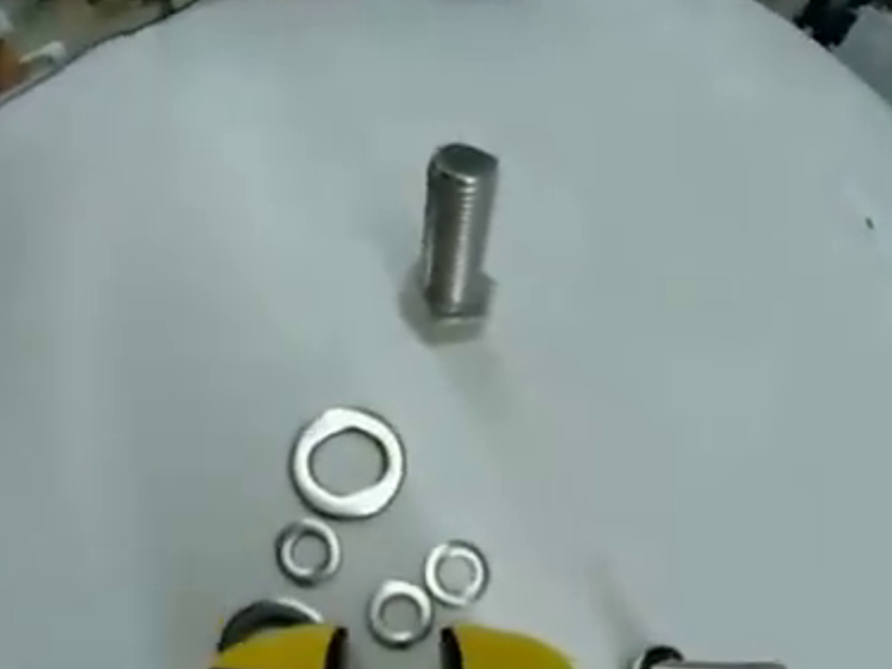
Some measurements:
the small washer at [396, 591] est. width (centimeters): 1.8
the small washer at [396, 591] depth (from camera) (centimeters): 13.5
